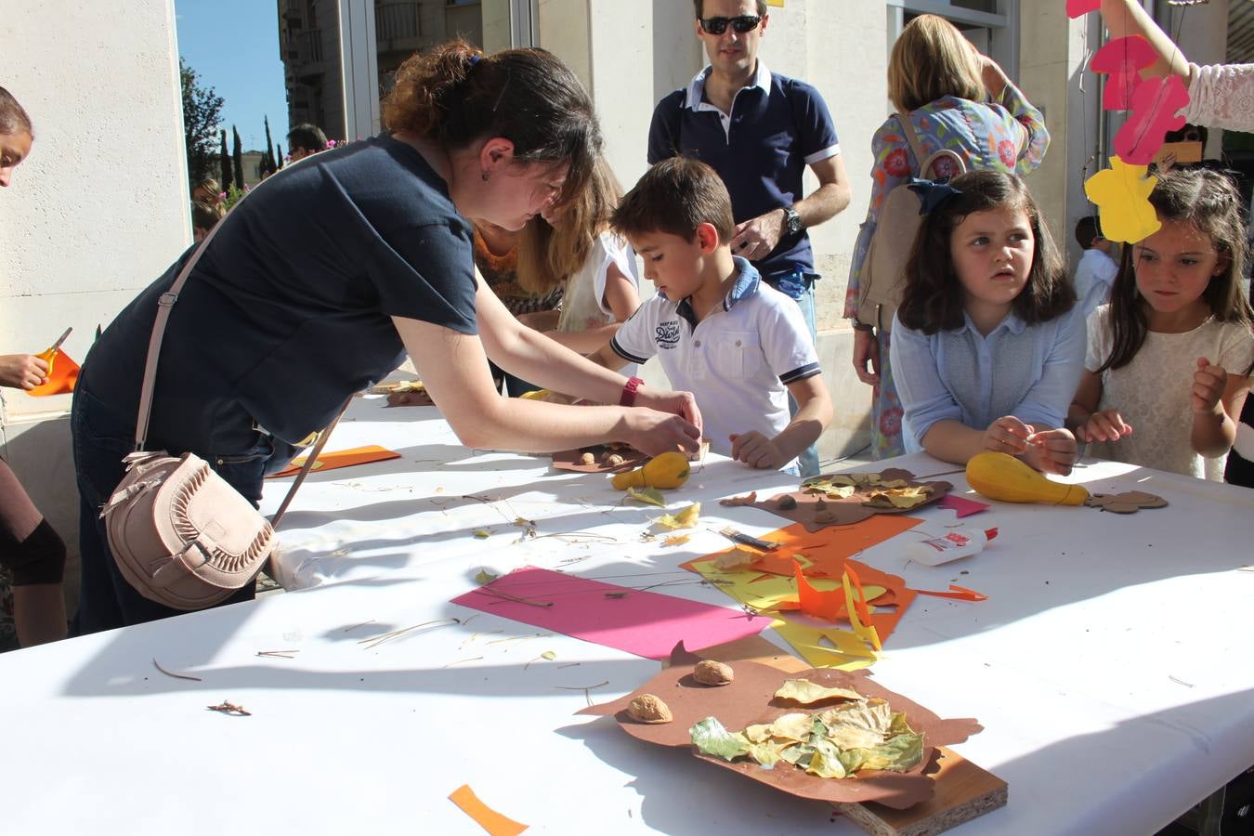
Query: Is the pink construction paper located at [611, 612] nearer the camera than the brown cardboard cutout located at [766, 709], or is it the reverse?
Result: the brown cardboard cutout
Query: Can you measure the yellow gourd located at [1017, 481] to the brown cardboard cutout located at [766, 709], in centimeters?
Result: 75.3 centimeters
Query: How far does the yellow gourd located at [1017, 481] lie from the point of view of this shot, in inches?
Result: 75.1 inches
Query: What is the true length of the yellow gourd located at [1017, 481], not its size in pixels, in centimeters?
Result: 17.2 centimeters
